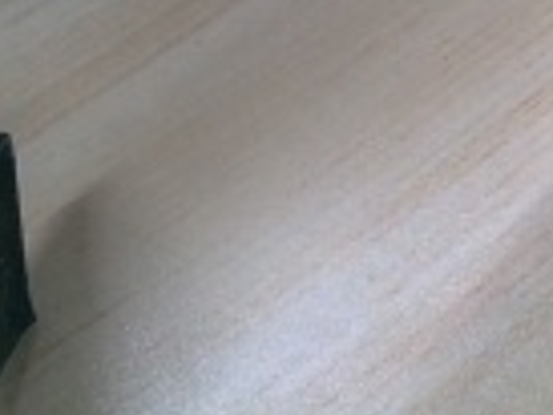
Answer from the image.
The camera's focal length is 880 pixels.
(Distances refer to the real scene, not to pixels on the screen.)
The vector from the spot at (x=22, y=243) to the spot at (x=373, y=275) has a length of 4.1 centimeters.
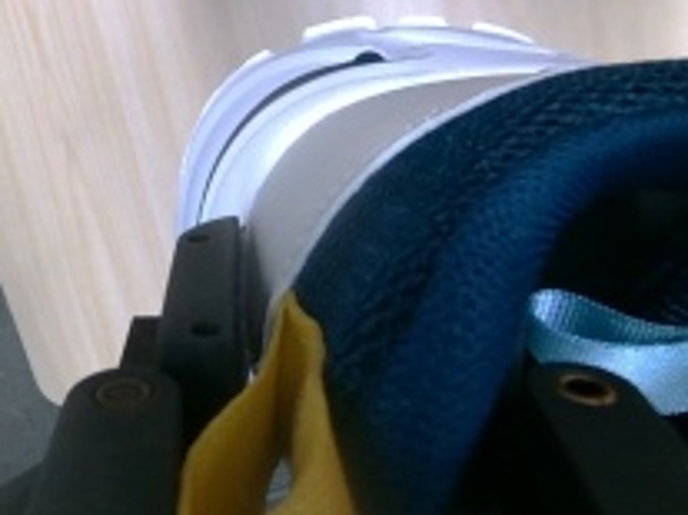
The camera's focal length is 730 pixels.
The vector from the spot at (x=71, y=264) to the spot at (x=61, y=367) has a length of 7.5 centimeters.
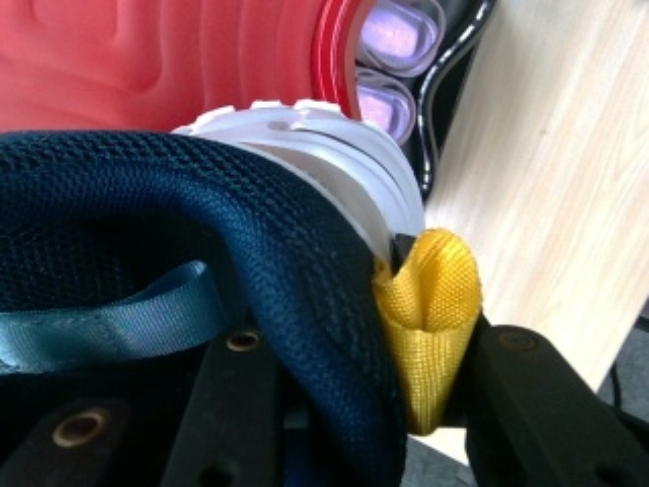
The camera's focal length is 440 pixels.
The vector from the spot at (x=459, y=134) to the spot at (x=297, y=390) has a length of 46.6 centimeters.
